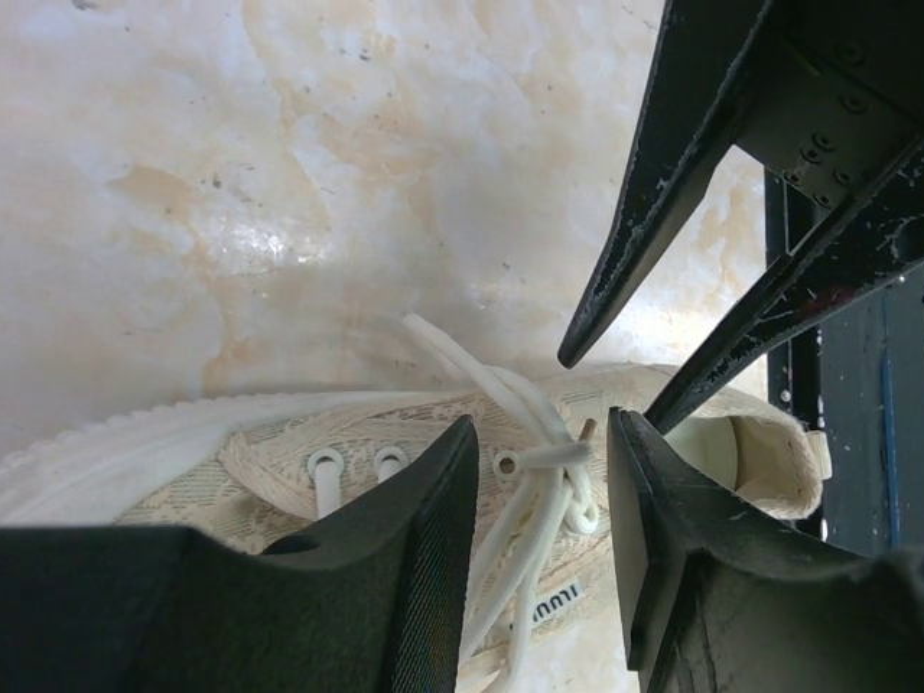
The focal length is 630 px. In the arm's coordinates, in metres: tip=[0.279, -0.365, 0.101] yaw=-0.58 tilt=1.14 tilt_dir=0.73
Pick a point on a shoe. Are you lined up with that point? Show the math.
Shoe: pixel (240, 465)
Going straight down, the gripper lands at: (526, 430)
Gap right in the picture ≈ -0.064 m
Gap up in the picture ≈ -0.010 m
Picture right, in the arm's axes = (cos(yaw), sin(yaw)) = (cos(-0.58), sin(-0.58)) = (0.836, -0.548)
Picture up, in the arm's axes = (-sin(yaw), cos(yaw)) = (0.548, 0.836)
Move = gap right * picture right + gap up * picture up = -0.064 * (0.836, -0.548) + (-0.010) * (0.548, 0.836) = (-0.059, 0.027) m
Target = tip + move = (0.279, -0.365) + (-0.059, 0.027) = (0.220, -0.338) m
Length of the move = sqrt((-0.059)^2 + 0.027^2) = 0.065 m
Lined up (within 0.02 m)? 0.065 >= 0.02, so no
